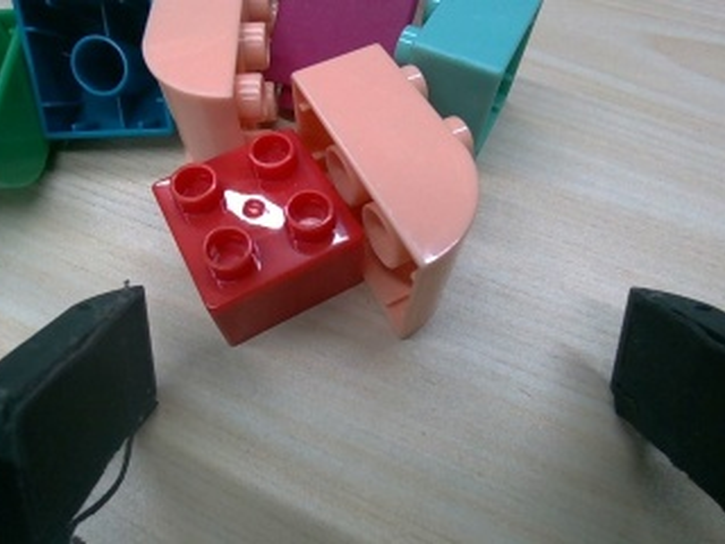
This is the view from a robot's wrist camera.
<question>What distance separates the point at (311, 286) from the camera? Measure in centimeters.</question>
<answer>Around 10cm.</answer>
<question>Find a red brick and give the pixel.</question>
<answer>(261, 243)</answer>
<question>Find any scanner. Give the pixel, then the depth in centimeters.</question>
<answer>Not in this picture.</answer>
